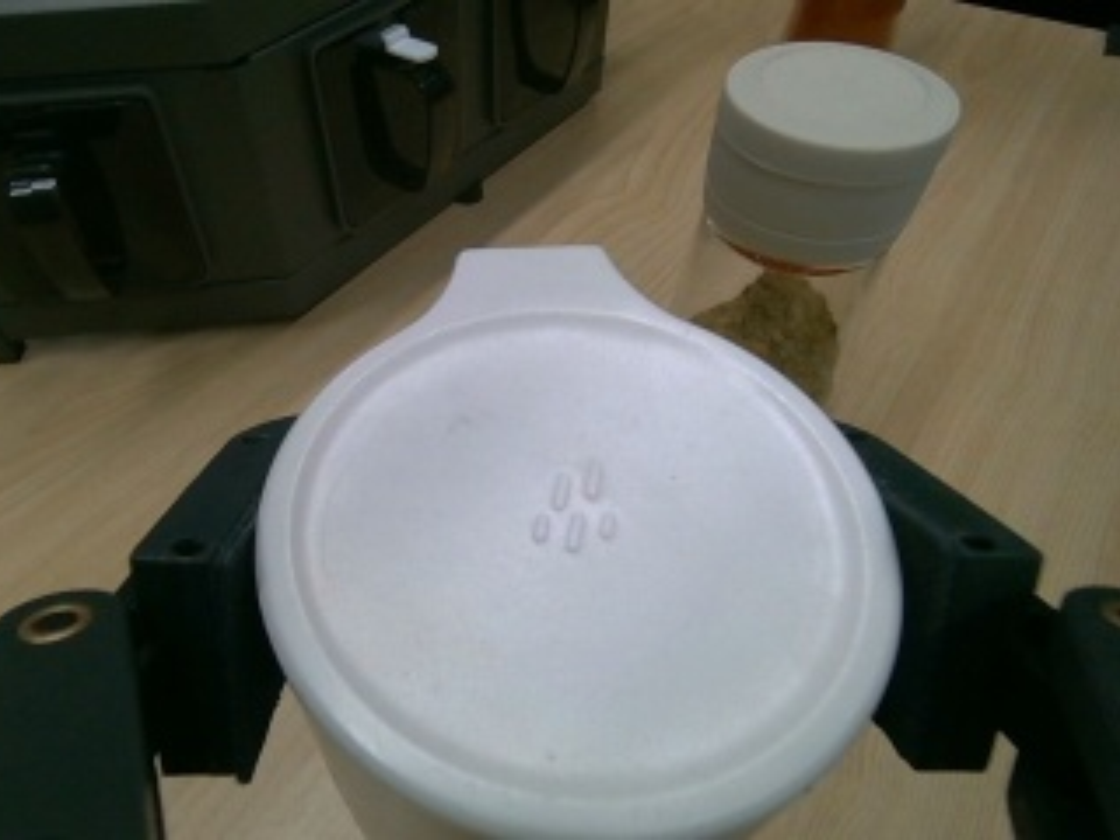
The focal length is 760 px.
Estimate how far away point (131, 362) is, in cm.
38.2
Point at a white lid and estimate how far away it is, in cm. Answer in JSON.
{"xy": [582, 568], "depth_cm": 7.6}
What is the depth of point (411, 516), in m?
0.079
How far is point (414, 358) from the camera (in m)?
0.091
